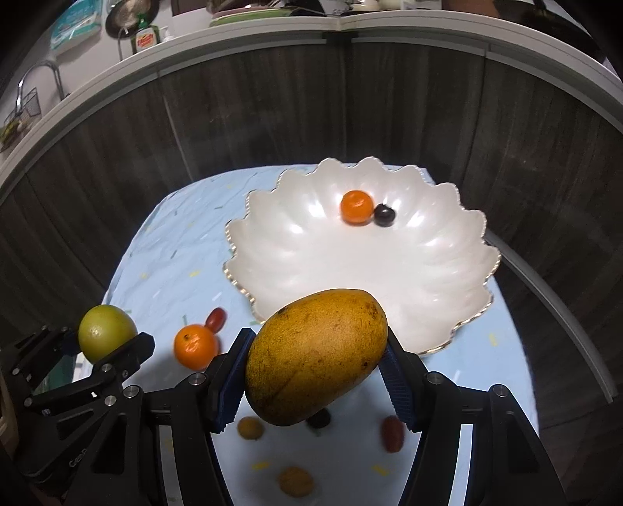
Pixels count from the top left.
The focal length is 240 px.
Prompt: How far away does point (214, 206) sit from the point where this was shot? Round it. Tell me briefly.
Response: About 38 cm from the camera.

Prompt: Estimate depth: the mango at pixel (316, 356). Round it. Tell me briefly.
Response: Maybe 9 cm.

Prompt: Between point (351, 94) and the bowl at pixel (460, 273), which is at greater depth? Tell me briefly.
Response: Point (351, 94), I'd say.

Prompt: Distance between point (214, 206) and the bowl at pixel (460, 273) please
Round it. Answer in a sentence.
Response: I'd say 38 cm.

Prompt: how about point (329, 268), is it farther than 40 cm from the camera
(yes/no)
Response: No.

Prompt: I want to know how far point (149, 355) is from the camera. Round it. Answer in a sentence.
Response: That's 13 cm.

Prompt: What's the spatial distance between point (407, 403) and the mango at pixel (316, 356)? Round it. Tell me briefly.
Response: roughly 4 cm

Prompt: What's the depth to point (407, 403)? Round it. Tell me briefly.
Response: Somewhere near 7 cm.

